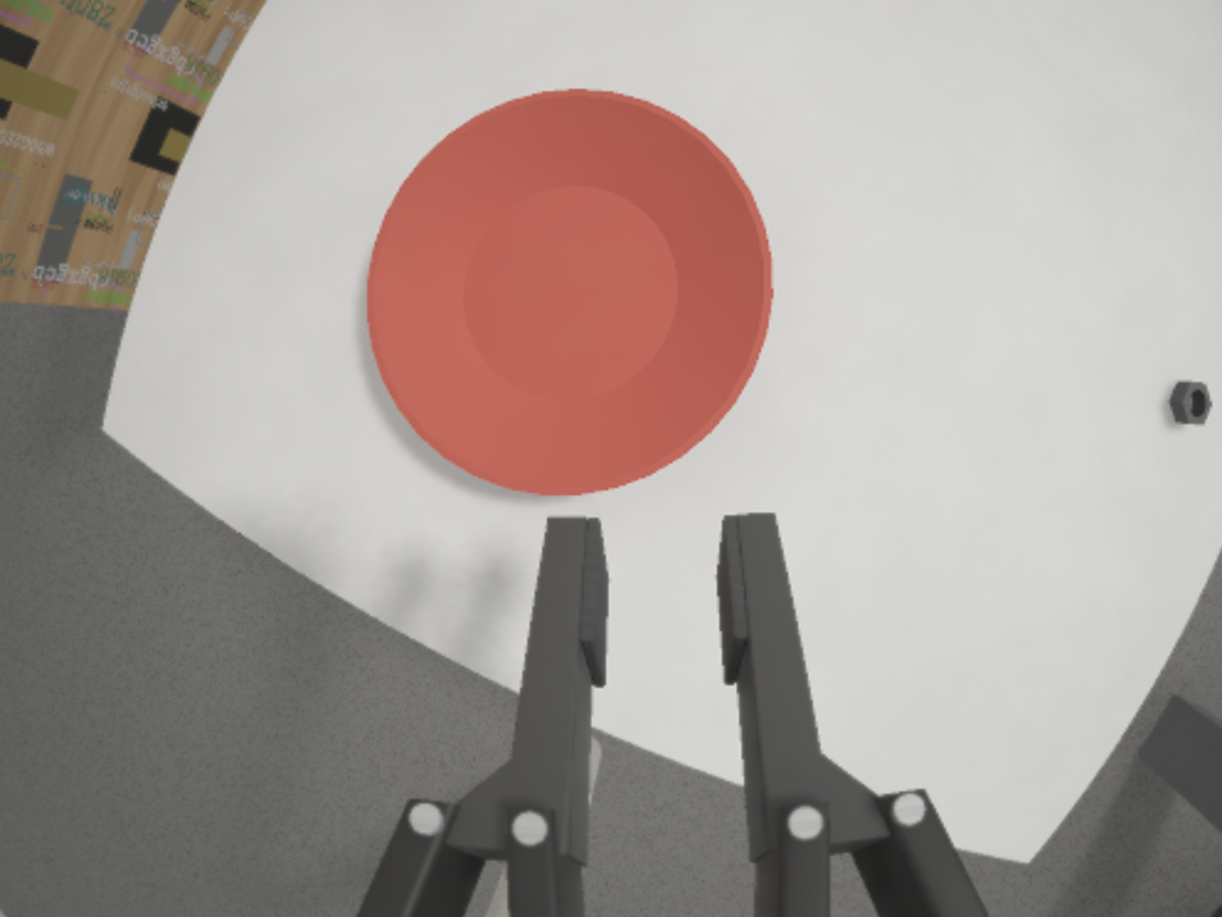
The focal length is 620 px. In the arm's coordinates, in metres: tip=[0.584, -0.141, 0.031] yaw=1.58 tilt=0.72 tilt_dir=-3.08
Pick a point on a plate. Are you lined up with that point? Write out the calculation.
Plate: at (570, 292)
Going straight down, the gripper lands at: (674, 469)
Offset right in the image ≈ -0.036 m
Offset up in the image ≈ 0.065 m
Image right, in the arm's axes = (cos(yaw), sin(yaw)) = (cos(1.58), sin(1.58)) = (-0.009, 1.000)
Image up, in the arm's axes = (-sin(yaw), cos(yaw)) = (-1.000, -0.009)
Move = offset right · image right + offset up · image up = -0.036 · (-0.009, 1.000) + 0.065 · (-1.000, -0.009) = (-0.065, -0.037) m
Goal = tip + move = (0.584, -0.141) + (-0.065, -0.037) = (0.519, -0.178) m
Length of the move = √((-0.065)² + (-0.037)²) = 0.075 m
Lined up (within 0.02 m)? 0.075 ≥ 0.02, so no
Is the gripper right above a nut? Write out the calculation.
Nut: at (1196, 407)
Going straight down, the gripper lands at: (674, 469)
Offset right in the image ≈ 0.243 m
Offset up in the image ≈ 0.026 m
Image right, in the arm's axes = (cos(yaw), sin(yaw)) = (cos(1.58), sin(1.58)) = (-0.009, 1.000)
Image up, in the arm's axes = (-sin(yaw), cos(yaw)) = (-1.000, -0.009)
Move = offset right · image right + offset up · image up = 0.243 · (-0.009, 1.000) + 0.026 · (-1.000, -0.009) = (-0.028, 0.243) m
Goal = tip + move = (0.584, -0.141) + (-0.028, 0.243) = (0.556, 0.102) m
Length of the move = √((-0.028)² + 0.243²) = 0.245 m
Lined up (within 0.02 m)? 0.245 ≥ 0.02, so no
